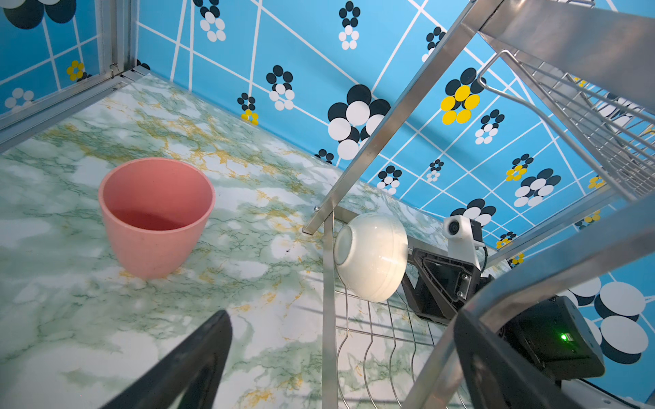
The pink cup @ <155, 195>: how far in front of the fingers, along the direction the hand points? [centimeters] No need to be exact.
The pink cup @ <155, 195>: 15cm.
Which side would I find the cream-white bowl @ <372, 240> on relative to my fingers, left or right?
I'm going with right.
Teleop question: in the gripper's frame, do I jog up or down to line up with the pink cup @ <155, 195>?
You'd move down.
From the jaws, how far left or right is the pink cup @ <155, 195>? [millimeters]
Around 189mm left.
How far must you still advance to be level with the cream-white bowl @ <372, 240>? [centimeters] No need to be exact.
It's 18cm.
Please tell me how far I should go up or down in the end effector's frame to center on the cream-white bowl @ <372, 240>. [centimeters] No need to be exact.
Move 10cm down.
